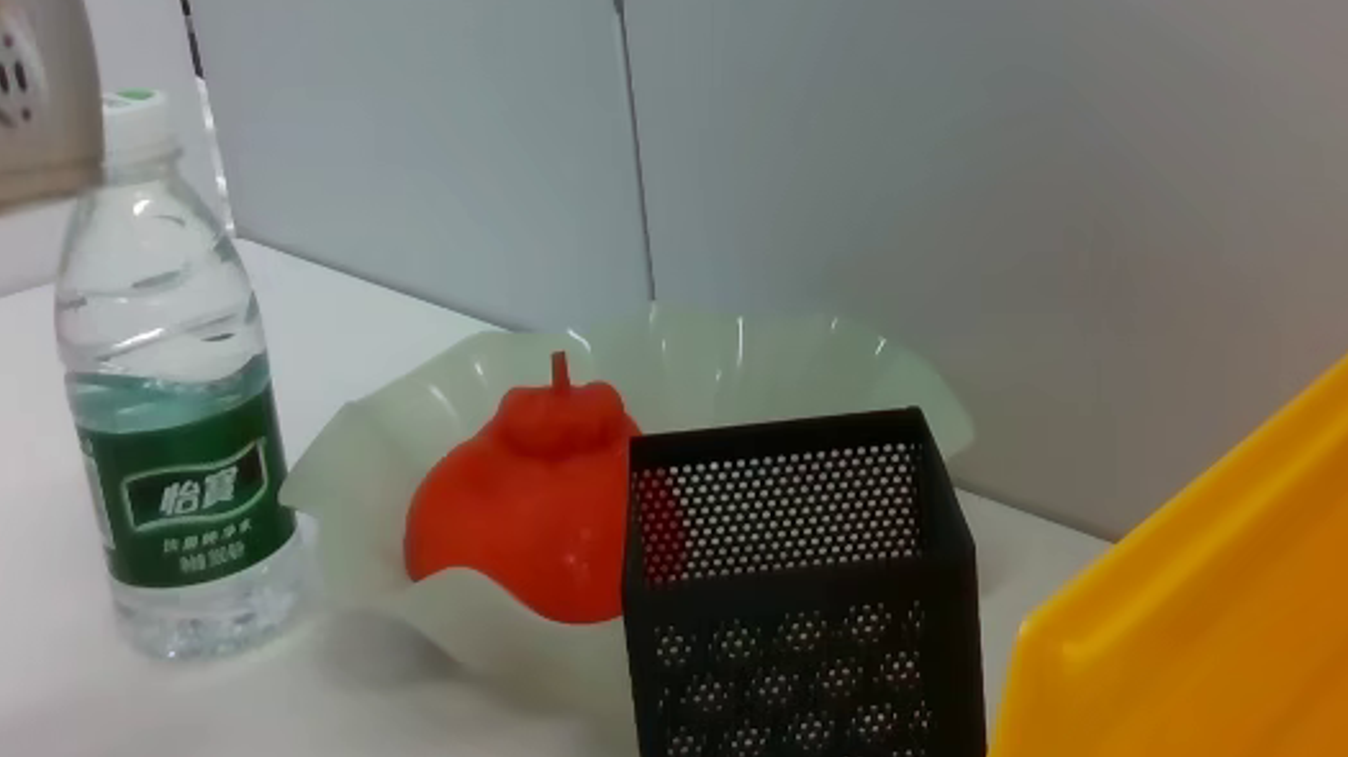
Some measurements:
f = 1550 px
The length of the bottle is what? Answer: Best guess, 17.7 cm.
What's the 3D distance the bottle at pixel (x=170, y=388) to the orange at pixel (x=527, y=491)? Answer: The distance is about 11.1 cm.
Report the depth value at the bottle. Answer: Its depth is about 46.9 cm.
